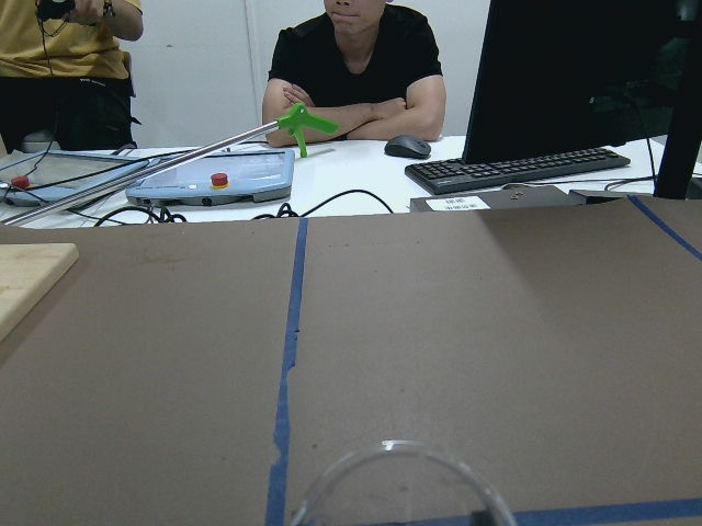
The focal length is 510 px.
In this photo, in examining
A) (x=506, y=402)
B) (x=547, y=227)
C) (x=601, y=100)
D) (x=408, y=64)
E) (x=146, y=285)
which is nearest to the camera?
(x=506, y=402)

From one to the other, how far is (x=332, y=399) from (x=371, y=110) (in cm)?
103.0

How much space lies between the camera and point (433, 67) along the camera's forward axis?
1273 mm

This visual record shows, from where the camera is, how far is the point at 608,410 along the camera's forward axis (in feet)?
1.085

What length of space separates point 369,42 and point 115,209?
2.442 feet

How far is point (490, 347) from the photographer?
38.9 cm

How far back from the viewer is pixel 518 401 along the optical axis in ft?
1.114

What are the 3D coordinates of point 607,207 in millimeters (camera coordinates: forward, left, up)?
(609, -306, 64)

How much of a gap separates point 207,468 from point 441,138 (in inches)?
42.81

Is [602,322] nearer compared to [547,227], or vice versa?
[602,322]

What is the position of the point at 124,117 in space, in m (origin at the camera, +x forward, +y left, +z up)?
(1.482, 0.666, 0.420)

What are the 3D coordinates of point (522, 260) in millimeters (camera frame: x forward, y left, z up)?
(506, -170, 1)

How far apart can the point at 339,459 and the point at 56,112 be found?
150.0 cm

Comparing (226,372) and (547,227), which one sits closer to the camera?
(226,372)

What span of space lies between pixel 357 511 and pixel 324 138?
1.057 m

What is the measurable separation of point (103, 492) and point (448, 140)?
1.098m

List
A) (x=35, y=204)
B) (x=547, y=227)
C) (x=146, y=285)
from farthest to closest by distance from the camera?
(x=35, y=204) > (x=547, y=227) > (x=146, y=285)

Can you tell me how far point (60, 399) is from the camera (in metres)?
0.350

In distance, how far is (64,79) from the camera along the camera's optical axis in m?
1.435

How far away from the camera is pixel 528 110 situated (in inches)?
24.95

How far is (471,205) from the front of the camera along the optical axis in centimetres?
71.1

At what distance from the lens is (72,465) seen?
0.302 metres

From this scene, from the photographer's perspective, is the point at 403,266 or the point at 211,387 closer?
the point at 211,387
